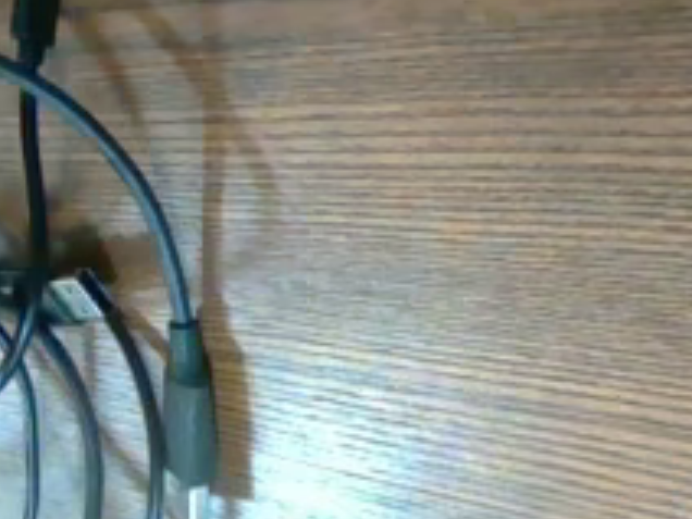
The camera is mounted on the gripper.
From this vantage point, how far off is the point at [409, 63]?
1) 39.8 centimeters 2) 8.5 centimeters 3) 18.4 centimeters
3

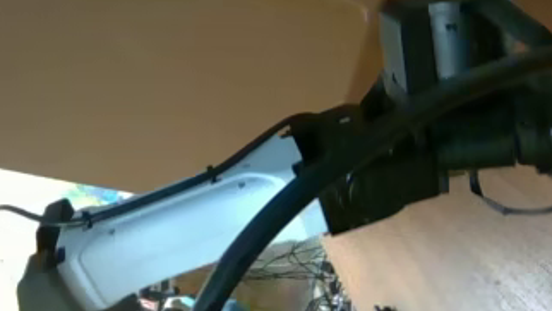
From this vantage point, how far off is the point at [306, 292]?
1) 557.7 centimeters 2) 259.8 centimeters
2

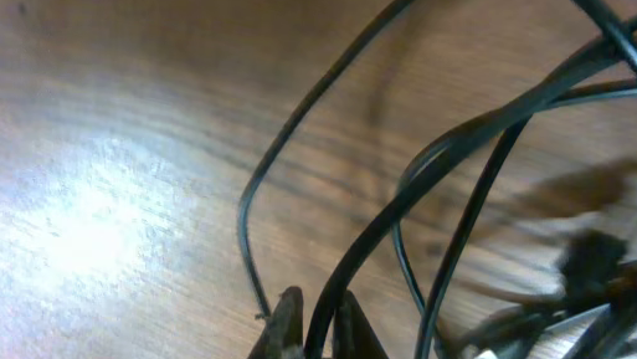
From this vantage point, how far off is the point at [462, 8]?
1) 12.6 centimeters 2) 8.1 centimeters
1

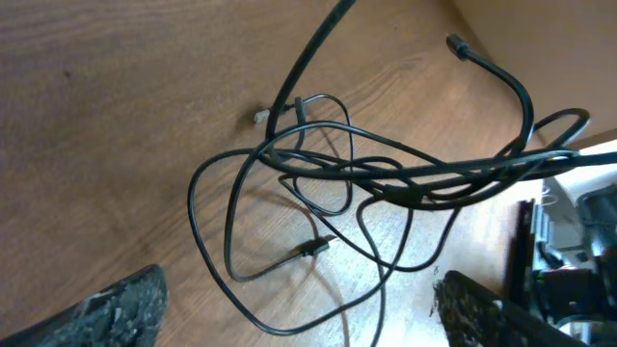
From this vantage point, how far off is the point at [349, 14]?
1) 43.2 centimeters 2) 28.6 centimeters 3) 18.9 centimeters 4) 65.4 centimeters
1

